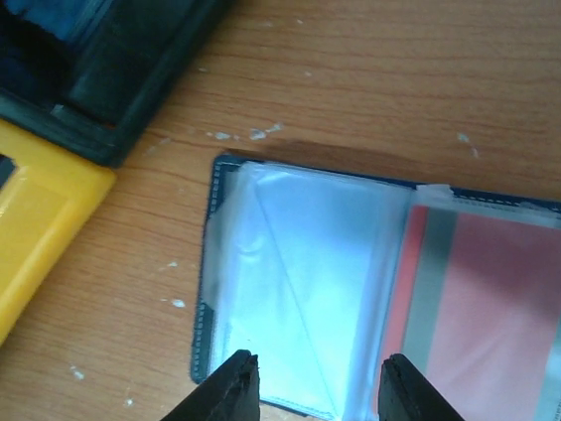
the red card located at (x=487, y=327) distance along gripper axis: 33 millimetres
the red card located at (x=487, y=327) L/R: right
